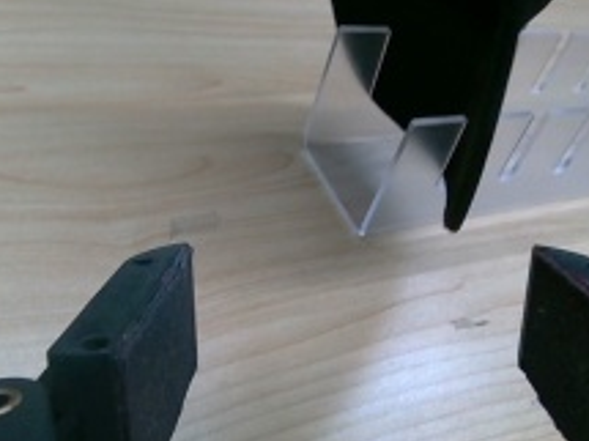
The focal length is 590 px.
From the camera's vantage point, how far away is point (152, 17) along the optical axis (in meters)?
0.36

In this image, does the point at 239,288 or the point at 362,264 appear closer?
the point at 239,288

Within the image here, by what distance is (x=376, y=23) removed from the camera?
277 mm

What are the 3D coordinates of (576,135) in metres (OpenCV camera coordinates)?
(0.138, -0.041, 0.288)

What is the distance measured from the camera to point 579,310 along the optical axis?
3.28 inches

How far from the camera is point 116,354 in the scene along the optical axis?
0.221ft

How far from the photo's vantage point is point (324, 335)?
23.1cm

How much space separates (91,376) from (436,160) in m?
0.21

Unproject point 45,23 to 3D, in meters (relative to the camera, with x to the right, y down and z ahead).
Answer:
(-0.134, -0.106, 0.328)

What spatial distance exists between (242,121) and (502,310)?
0.16m

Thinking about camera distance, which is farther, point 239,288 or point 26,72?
point 26,72

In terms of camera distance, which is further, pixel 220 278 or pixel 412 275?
pixel 412 275

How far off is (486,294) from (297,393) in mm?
109

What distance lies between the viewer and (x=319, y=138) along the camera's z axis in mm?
310

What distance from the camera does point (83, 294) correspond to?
0.22m

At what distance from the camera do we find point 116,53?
32.5cm

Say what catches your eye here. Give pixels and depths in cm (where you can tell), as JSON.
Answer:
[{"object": "black cloth bag", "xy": [436, 39], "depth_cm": 24.4}, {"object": "clear acrylic divider rack", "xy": [549, 132]}]

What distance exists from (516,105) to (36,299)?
0.29 meters
